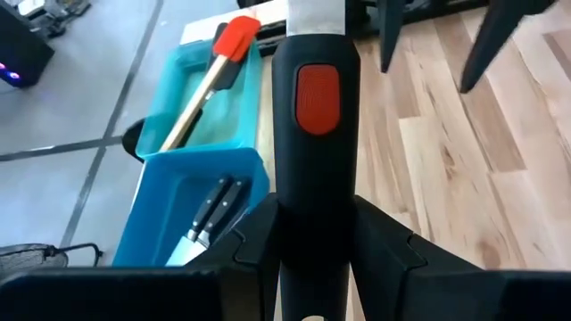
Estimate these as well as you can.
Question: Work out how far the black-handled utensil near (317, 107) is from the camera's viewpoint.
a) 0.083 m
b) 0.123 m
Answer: a

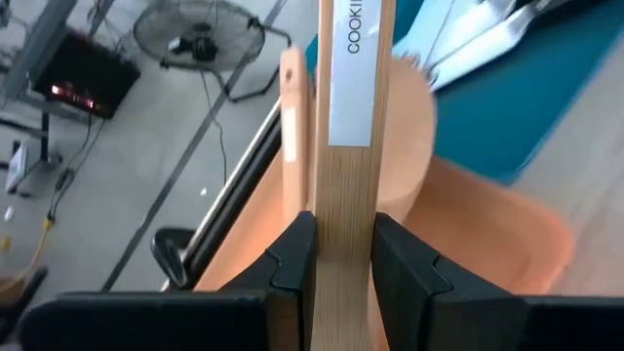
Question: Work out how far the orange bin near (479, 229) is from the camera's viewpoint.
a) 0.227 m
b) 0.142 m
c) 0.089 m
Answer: a

